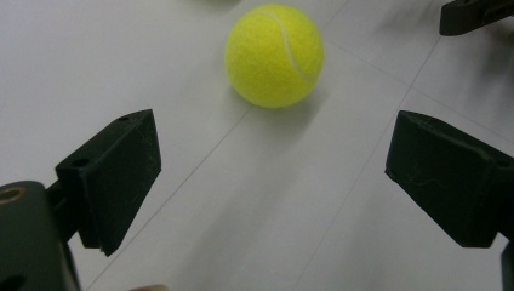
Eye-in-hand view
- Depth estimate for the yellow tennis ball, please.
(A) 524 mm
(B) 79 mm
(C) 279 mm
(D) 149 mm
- D
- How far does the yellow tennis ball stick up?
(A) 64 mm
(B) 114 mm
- A
